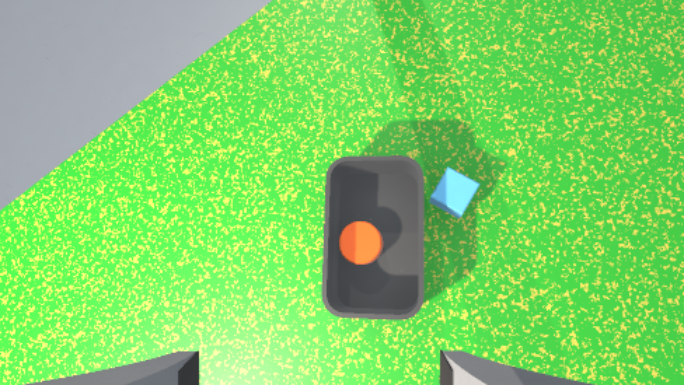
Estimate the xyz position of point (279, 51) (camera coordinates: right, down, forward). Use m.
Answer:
(-0.070, -0.160, 0.488)

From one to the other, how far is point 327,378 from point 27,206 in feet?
1.301

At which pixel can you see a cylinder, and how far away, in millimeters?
[360,242], 404 millimeters

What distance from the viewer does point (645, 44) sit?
0.419 metres

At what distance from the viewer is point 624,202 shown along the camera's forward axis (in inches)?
15.56

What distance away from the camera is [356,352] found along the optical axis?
41.3cm

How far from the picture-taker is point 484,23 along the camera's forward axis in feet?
1.484

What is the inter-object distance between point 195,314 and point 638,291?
0.434m

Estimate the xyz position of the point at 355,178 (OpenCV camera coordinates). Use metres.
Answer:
(0.014, -0.014, 0.442)

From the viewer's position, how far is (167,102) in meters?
0.500

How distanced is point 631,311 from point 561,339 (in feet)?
0.225

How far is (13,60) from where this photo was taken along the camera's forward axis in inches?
54.11

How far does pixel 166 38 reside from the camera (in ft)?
4.251

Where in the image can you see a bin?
(395, 217)

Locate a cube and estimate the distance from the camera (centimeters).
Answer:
[454,192], 39.1 centimeters

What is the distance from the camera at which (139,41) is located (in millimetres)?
1310

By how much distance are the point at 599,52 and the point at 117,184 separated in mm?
538
